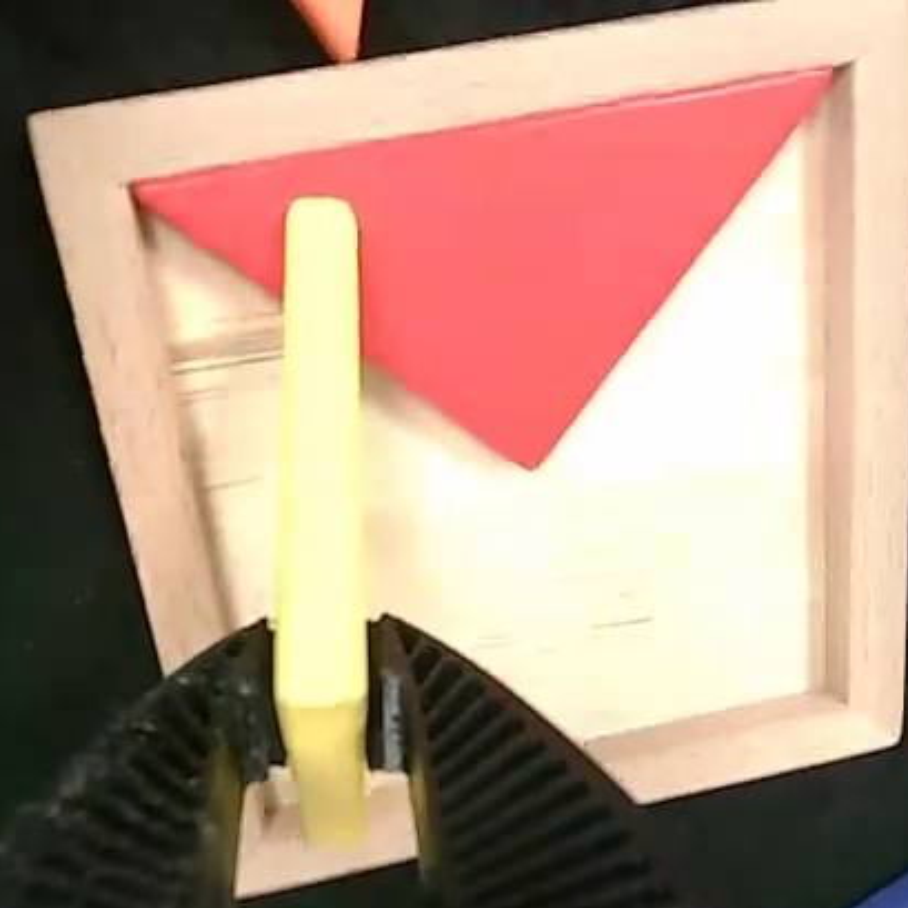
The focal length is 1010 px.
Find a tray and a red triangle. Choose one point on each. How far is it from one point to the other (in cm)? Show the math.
Tray: pixel (107, 378), depth: about 14.2 cm
Red triangle: pixel (518, 247), depth: about 14.4 cm
Difference across the image: about 6.1 cm
Depth difference = 14.4 - 14.2 = 0.2 cm
Distance = sqrt(difference across the image^2 + depth difference^2) = sqrt(6.1^2 + 0.2^2) = 6.1 cm
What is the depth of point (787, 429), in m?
0.17
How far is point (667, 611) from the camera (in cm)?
17.4
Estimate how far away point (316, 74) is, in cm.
13.4
